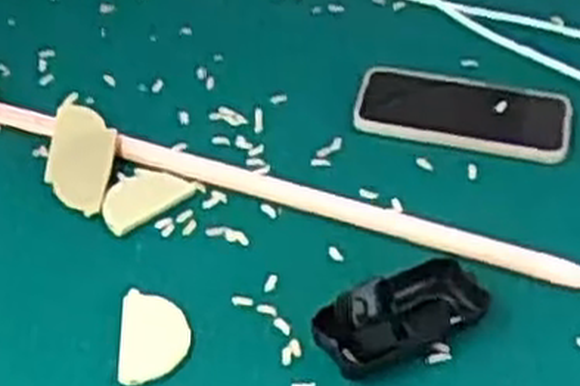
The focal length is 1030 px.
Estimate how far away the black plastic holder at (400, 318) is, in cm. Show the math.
Edges: (318, 346), (481, 286)
Physical size across the line of sight: about 10.8 cm
Size in pixels = sqrt((481 - 318)^2 + (346 - 286)^2) = 174 px
Depth = focal length * physical size / size in pixels = 1030 * 10.8 / 174 = 63.9 cm
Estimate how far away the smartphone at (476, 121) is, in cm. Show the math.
Edges: (356, 98), (571, 133)
Physical size across the line of sight: about 17.3 cm
Size in pixels = sqrt((571 - 356)^2 + (133 - 98)^2) = 218 px
Depth = focal length * physical size / size in pixels = 1030 * 17.3 / 218 = 81.7 cm
